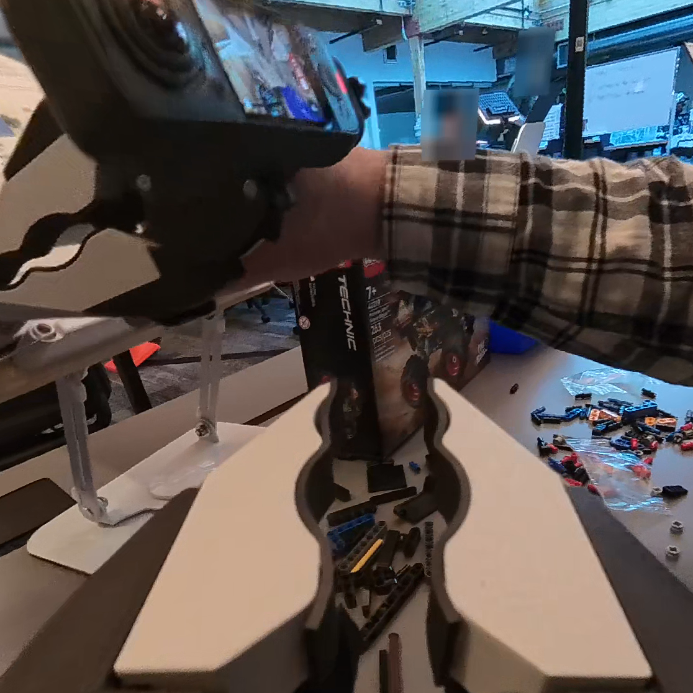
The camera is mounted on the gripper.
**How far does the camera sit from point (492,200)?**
Roughly 24.7 centimeters from the viewpoint.

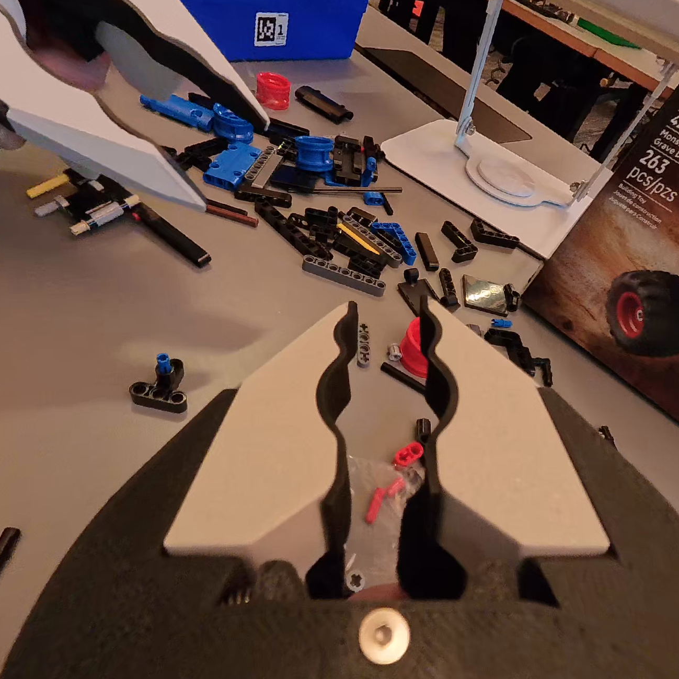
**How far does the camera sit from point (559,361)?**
Roughly 26.8 centimeters from the viewpoint.

